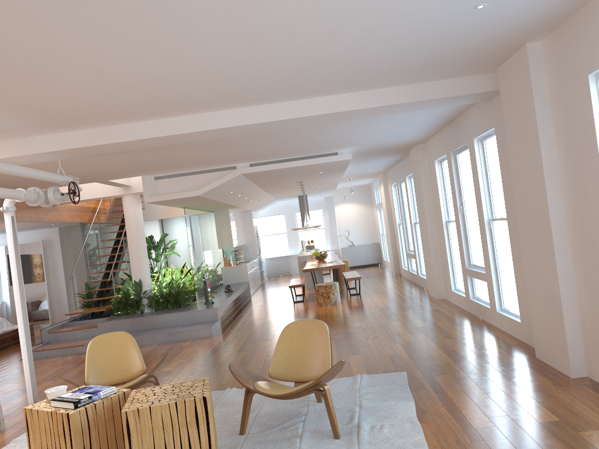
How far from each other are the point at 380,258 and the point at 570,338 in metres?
12.9

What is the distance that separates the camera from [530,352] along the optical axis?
514 cm

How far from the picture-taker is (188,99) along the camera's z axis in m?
4.64

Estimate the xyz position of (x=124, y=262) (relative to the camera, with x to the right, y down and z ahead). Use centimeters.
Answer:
(-423, 91, 1252)

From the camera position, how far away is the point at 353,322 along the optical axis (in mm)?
7913

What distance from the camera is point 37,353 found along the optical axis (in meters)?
8.35

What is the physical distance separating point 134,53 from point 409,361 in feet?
12.9

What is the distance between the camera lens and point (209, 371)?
6.07m

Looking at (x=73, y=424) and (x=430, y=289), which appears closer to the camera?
(x=73, y=424)

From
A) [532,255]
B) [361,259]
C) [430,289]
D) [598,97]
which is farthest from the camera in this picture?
[361,259]

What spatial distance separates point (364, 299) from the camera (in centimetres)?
1006

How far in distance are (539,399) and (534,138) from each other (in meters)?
2.11

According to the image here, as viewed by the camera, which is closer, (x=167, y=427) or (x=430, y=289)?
(x=167, y=427)

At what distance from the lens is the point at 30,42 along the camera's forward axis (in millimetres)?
3024

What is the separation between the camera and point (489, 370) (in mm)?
4751

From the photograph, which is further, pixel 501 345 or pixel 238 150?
pixel 238 150

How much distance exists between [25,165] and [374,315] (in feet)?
17.6

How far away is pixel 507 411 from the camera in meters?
3.78

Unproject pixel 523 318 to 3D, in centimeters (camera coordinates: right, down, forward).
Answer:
(237, 99, 549)

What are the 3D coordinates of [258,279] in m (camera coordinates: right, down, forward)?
(-1.20, 1.63, 15.25)

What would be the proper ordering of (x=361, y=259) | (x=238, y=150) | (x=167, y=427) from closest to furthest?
(x=167, y=427), (x=238, y=150), (x=361, y=259)

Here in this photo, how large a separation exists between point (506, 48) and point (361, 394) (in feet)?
10.5

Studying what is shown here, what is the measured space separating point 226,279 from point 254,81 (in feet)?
30.6
